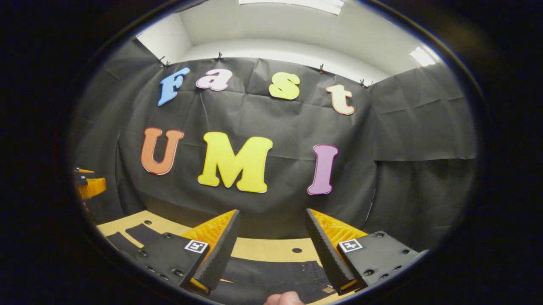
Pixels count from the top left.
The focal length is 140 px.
Between the spot at pixel (x=345, y=120) and the spot at pixel (x=222, y=187), the greater distance from the camera belongs to the spot at pixel (x=345, y=120).
Between the spot at pixel (x=252, y=141) and the spot at pixel (x=267, y=88), the greater distance from the camera belongs to the spot at pixel (x=267, y=88).
The camera sees the spot at pixel (x=242, y=142) at a depth of 28.0 inches.
The camera sees the spot at pixel (x=323, y=124) at a depth of 31.5 inches.
From the lens, the spot at pixel (x=176, y=112) is about 25.6 inches away.
